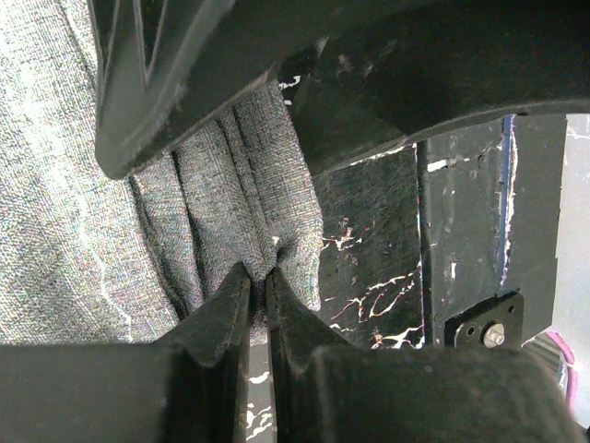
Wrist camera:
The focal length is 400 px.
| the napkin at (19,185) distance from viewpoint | 126 millimeters |
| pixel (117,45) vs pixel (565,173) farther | Pixel (565,173) |
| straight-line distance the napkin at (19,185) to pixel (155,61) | 88 millimeters |
